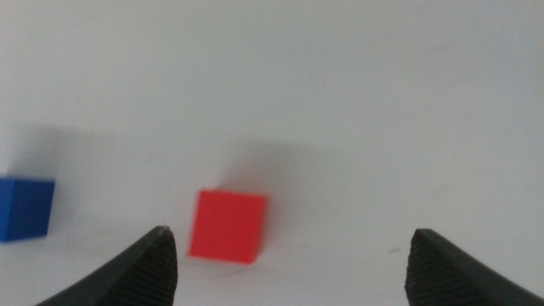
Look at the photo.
<question>Tapping the red cube seen at (227, 225) on its left side as the camera sees it: will that move the red cube seen at (227, 225) away from the blue cube seen at (26, 208)?</question>
<answer>yes</answer>
<question>If the photo were flipped horizontally, which side would the blue cube seen at (26, 208) be on, left or right?</question>
<answer>right</answer>
